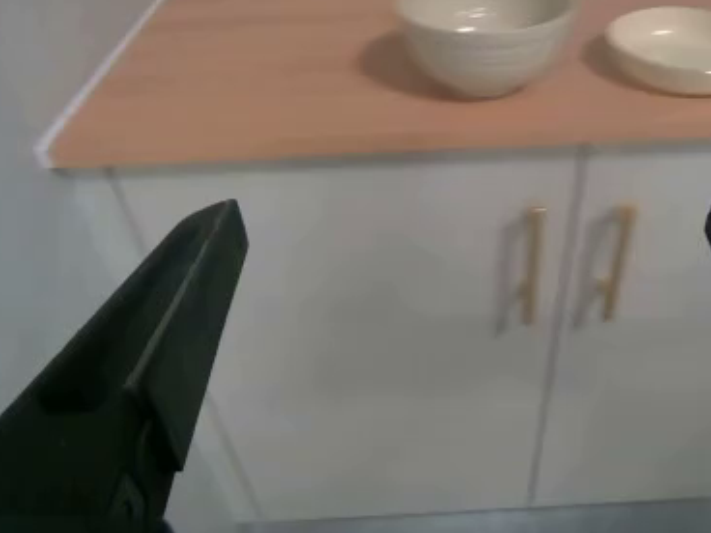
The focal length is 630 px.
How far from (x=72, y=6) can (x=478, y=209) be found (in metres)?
0.35

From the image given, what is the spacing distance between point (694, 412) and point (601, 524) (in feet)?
1.05

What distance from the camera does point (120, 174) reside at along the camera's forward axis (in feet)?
1.67

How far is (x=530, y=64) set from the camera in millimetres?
446

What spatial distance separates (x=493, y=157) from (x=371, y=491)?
569 mm

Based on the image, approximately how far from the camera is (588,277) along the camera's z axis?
0.58m

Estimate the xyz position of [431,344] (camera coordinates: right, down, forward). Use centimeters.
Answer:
(8.0, 8.1, 65.0)

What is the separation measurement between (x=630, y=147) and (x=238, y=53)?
0.35 meters

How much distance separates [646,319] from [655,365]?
0.08 m

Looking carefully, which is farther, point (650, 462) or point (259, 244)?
point (650, 462)

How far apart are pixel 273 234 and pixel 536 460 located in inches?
19.35

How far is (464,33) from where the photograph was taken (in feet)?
1.42

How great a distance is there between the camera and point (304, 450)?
31.51 inches

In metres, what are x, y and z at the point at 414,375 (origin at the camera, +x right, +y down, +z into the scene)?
(0.066, 0.118, 0.686)

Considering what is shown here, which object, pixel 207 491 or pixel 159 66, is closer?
pixel 159 66

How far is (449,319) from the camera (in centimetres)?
62.1

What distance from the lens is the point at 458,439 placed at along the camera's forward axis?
0.77 meters

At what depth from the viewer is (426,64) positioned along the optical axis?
480mm

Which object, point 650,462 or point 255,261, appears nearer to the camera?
point 255,261

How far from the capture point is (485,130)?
1.496ft

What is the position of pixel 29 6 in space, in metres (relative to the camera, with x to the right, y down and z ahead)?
(-0.220, -0.177, 0.450)
